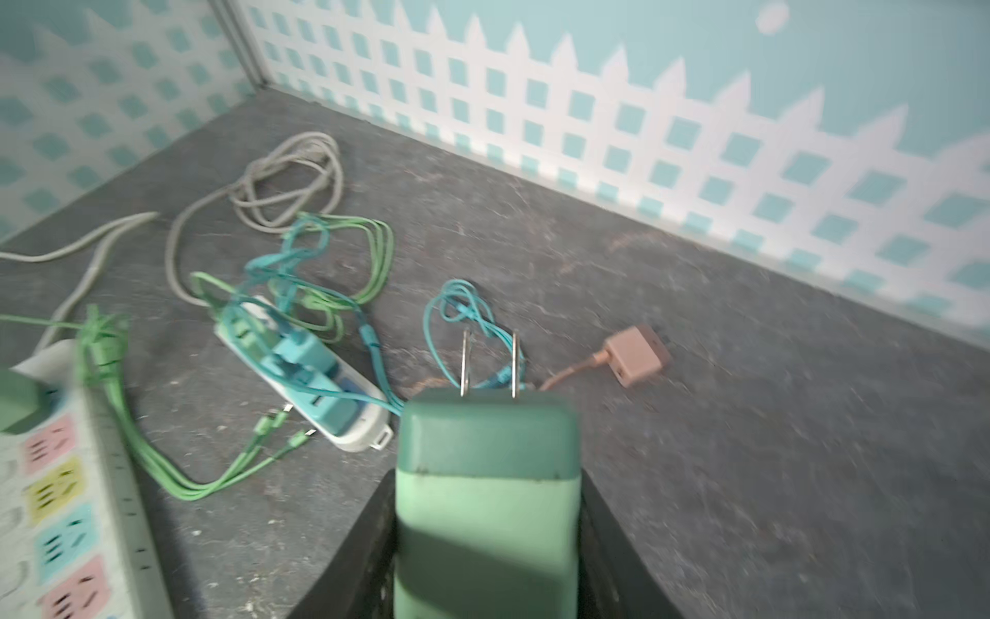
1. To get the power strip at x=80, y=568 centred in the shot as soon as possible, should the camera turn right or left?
left
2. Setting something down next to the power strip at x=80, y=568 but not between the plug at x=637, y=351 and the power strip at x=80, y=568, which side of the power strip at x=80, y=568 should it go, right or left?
left
